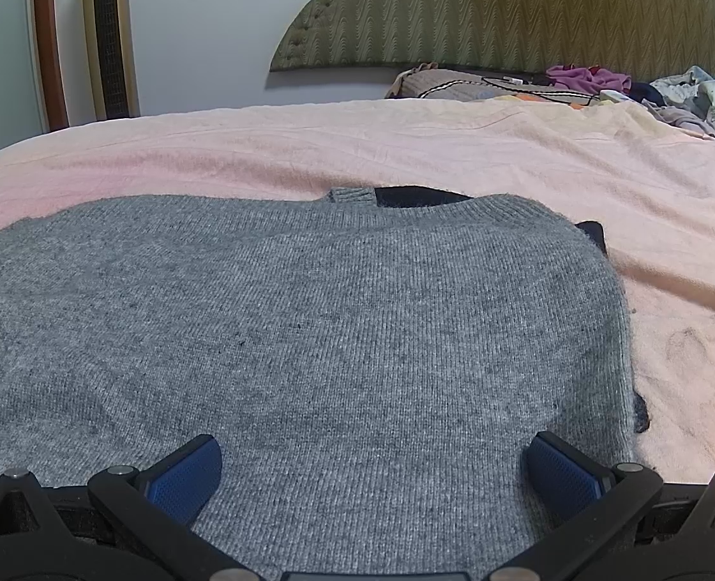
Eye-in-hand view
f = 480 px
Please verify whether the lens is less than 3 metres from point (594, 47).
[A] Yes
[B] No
[A]
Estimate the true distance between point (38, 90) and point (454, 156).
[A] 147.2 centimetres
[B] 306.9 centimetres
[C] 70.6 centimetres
[A]
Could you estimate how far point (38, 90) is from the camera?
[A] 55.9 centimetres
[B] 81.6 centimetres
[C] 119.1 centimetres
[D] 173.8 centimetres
[C]
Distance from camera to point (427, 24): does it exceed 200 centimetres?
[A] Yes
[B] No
[B]
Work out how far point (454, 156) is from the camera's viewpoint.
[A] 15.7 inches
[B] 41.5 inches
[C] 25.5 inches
[A]
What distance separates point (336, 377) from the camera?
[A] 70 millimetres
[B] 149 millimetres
[B]
